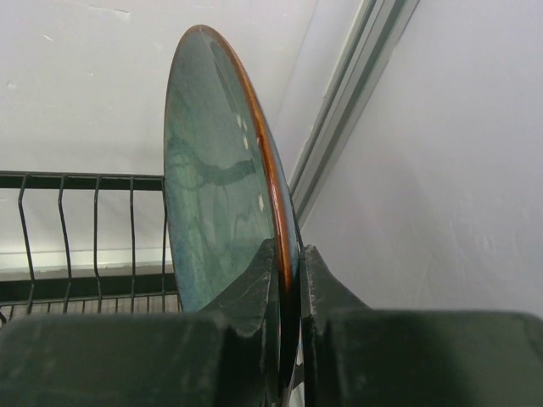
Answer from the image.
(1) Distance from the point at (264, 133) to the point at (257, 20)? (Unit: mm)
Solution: 223
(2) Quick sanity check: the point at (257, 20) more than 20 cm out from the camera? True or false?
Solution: true
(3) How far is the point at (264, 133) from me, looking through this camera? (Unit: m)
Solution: 0.122
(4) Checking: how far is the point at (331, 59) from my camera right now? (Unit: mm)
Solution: 341
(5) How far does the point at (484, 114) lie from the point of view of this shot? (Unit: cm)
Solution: 22.1
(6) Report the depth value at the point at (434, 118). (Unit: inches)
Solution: 10.3
